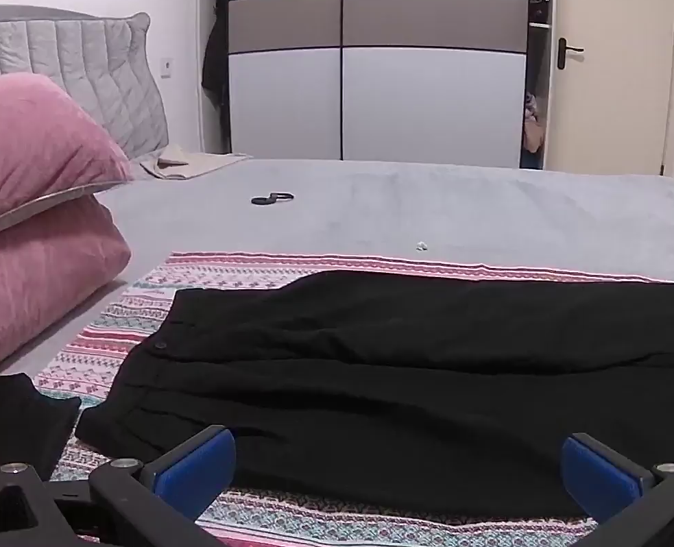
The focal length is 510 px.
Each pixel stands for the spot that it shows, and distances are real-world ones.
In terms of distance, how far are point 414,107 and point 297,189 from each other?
117.0cm

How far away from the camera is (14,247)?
614 millimetres

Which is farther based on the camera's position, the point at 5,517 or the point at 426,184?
the point at 426,184

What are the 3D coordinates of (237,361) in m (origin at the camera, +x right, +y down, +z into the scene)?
(-0.105, 0.091, 0.526)

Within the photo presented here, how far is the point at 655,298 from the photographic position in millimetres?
640

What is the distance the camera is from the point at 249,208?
1.180 metres

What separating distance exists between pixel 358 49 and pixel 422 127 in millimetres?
486

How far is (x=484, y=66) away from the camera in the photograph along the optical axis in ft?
7.028

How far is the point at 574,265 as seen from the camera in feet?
2.548

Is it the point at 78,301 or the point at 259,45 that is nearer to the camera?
the point at 78,301

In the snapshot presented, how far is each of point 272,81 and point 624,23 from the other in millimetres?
1891

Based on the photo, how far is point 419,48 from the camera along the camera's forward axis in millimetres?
2182

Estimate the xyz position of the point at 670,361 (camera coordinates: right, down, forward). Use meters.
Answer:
(0.368, 0.093, 0.476)

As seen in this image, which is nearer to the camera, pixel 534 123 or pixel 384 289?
pixel 384 289

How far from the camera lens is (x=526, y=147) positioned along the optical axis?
2246 millimetres

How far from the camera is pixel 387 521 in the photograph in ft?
1.090

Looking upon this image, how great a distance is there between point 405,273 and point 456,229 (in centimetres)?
26.1

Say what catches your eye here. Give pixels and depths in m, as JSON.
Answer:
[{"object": "woven patterned blanket", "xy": [387, 541], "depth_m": 0.316}, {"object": "wardrobe doors", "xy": [380, 20], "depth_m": 2.181}, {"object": "pants", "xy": [448, 390], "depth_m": 0.461}, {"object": "patterned cloth", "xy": [345, 534], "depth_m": 0.323}]
